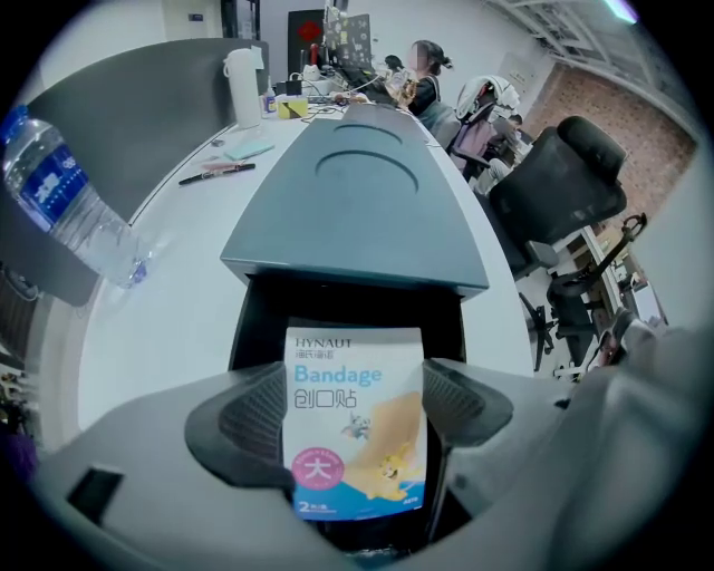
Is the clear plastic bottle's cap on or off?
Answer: On
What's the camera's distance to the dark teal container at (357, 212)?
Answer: Roughly 9.2 centimetres.
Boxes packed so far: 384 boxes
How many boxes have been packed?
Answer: 384 boxes
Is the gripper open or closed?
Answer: The gripper is partly open, with its fingers on either side of the bandage box.
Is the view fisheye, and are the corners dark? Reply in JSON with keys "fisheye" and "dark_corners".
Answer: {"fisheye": true, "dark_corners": true}
